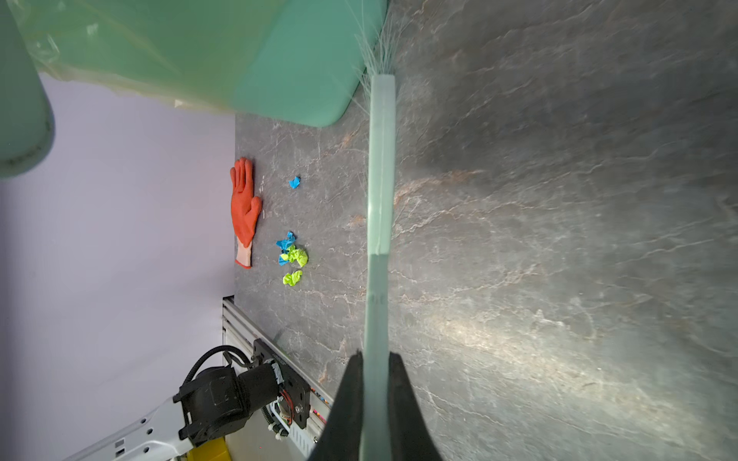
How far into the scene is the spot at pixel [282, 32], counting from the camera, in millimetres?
Roughly 225 mm
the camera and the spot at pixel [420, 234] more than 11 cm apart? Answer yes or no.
Yes
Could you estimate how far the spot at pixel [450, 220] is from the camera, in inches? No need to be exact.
Roughly 10 in
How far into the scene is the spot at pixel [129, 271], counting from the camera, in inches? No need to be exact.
Roughly 23 in
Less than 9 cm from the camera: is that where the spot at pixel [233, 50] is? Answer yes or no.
No
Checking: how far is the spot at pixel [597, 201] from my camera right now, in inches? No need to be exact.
Roughly 7 in
